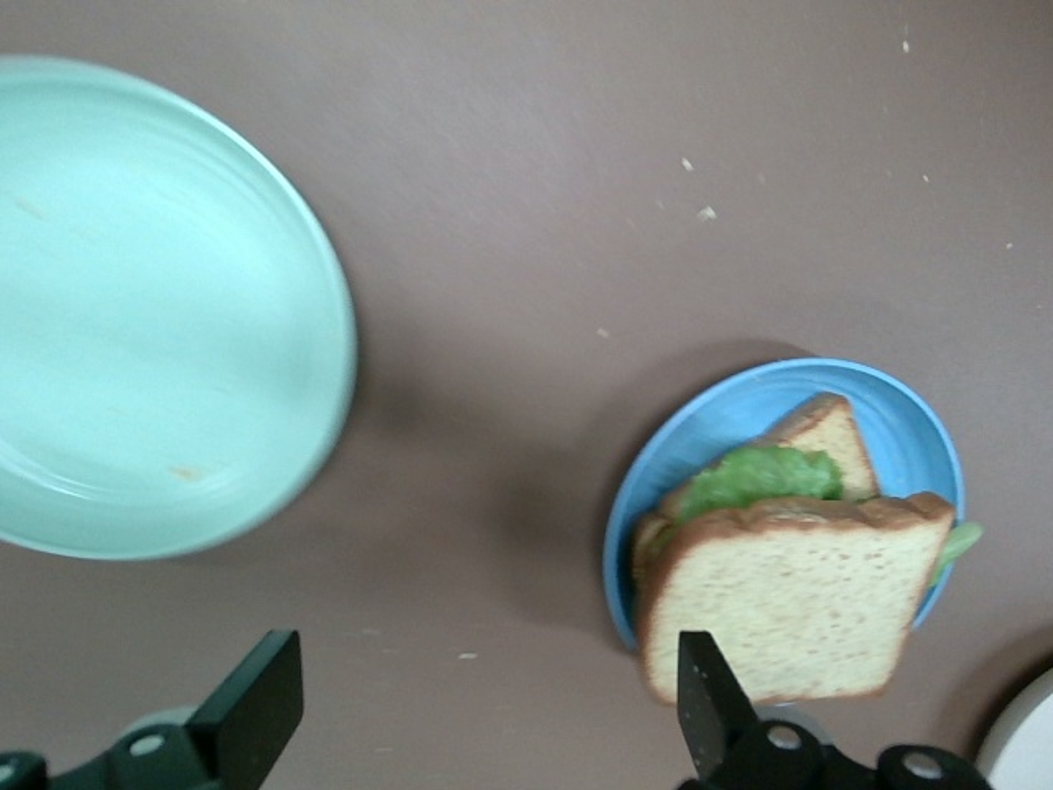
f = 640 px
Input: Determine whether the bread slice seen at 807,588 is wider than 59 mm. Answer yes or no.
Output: yes
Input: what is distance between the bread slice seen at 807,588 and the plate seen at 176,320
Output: ~305 mm
